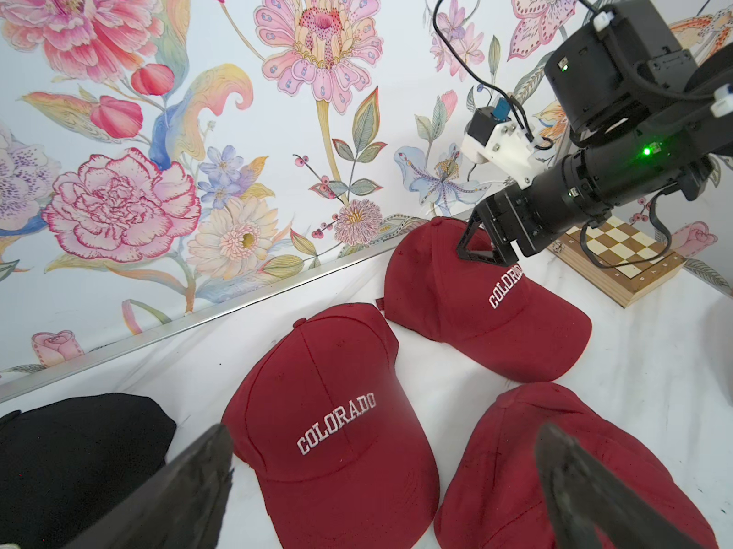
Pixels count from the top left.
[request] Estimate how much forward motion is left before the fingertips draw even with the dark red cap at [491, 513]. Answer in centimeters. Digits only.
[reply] 6.0
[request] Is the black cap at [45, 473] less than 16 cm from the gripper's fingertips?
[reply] No
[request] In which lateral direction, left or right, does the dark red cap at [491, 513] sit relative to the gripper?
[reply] right
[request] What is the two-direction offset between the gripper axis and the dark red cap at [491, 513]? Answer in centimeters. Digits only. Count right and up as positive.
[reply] 7.6, -15.8
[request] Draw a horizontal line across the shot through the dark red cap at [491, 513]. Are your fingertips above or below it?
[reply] Above
